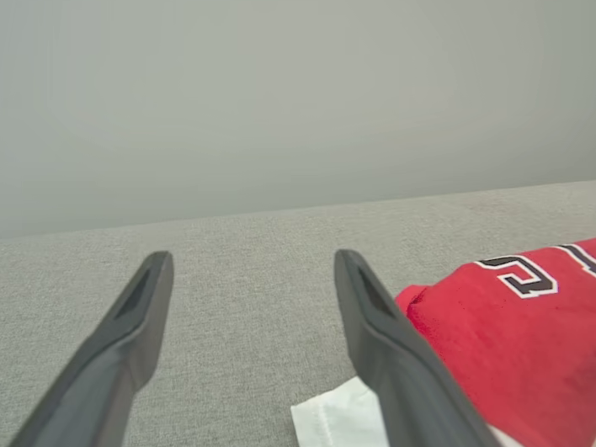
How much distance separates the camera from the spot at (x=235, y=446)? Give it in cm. 21.1 centimetres or so.
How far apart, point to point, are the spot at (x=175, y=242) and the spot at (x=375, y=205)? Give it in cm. I get 22.9 centimetres.
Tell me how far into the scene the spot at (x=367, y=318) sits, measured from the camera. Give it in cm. The depth is 8.5 centimetres.
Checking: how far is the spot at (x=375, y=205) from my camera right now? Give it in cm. It's roughly 48.4 centimetres from the lens.
